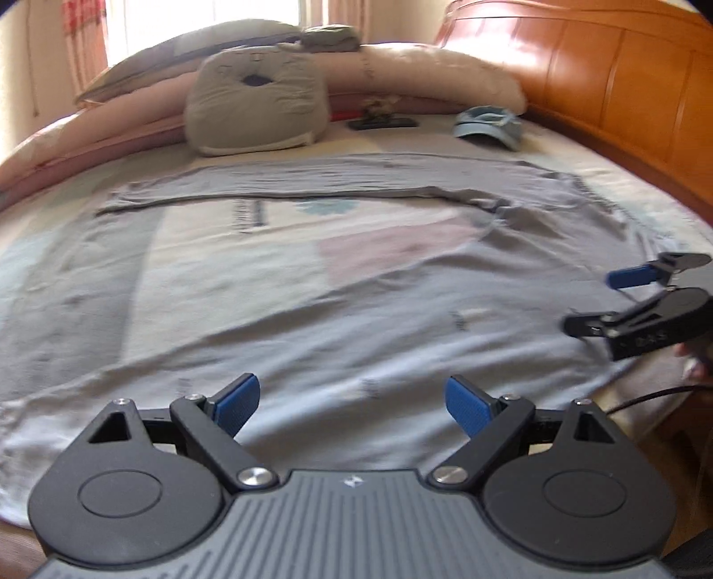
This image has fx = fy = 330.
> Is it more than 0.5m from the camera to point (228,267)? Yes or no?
no
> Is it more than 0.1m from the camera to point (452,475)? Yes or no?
no
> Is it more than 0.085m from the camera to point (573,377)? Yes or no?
yes
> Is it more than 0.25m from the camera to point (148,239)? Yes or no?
yes
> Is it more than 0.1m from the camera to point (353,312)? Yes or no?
yes
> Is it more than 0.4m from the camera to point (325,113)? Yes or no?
yes
